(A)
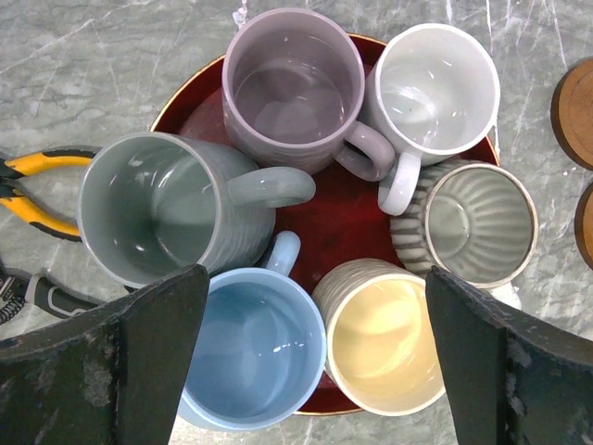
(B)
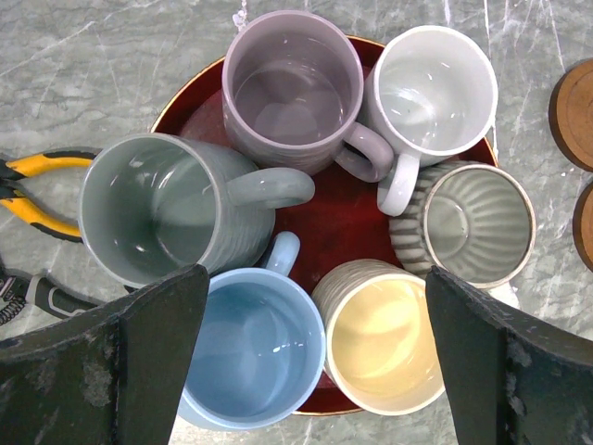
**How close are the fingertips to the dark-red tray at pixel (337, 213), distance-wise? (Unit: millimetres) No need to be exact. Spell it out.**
one hundred ninety-four millimetres

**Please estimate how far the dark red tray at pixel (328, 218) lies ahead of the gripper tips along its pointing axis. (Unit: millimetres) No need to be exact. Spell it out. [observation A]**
one hundred thirty-seven millimetres

